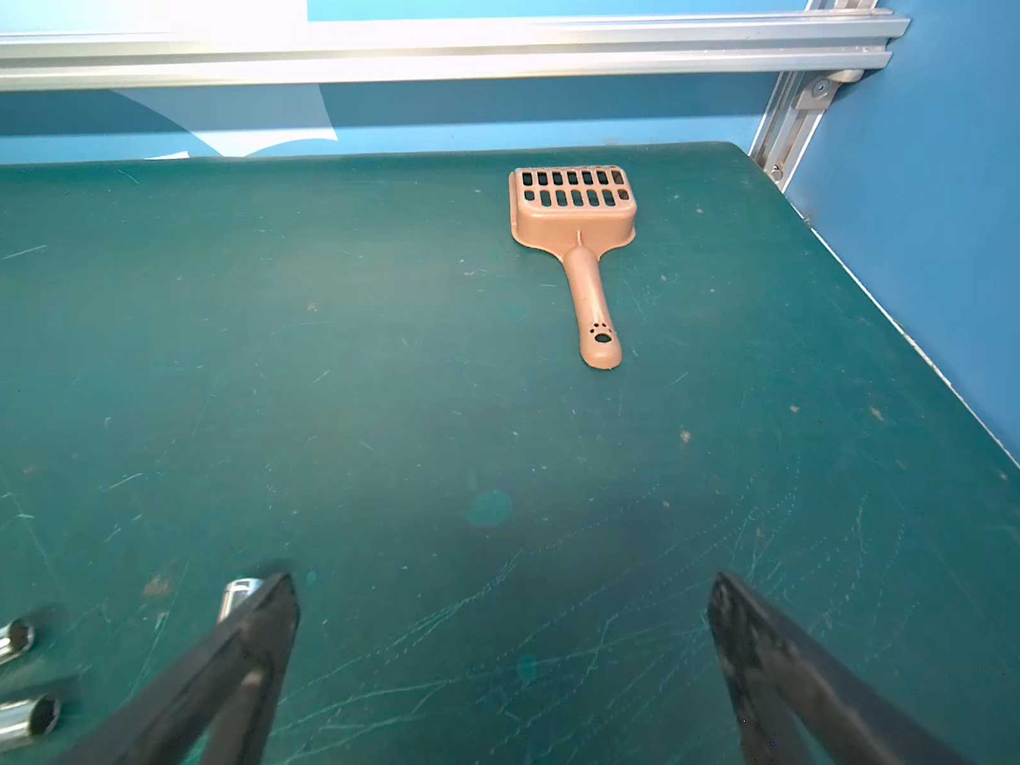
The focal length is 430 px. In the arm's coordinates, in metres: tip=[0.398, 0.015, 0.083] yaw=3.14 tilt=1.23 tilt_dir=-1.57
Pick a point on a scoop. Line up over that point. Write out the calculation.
Scoop: pixel (570, 205)
Going straight down, the gripper lands at: (494, 684)
Offset right in the image ≈ 0.050 m
Offset up in the image ≈ 0.248 m
Image right, in the arm's axes = (cos(yaw), sin(yaw)) = (cos(3.14), sin(3.14)) = (-1.000, 0.002)
Image up, in the arm's axes = (-sin(yaw), cos(yaw)) = (-0.002, -1.000)
Move = offset right × image right + offset up × image up = 0.050 × (-1.000, 0.002) + 0.248 × (-0.002, -1.000) = (-0.050, -0.248) m
Goal = tip + move = (0.398, 0.015) + (-0.050, -0.248) = (0.348, -0.233) m
Distance to move = √((-0.050)² + (-0.248)²) = 0.253 m
Lined up before moving (within 0.02 m)? 0.253 ≥ 0.02, so no
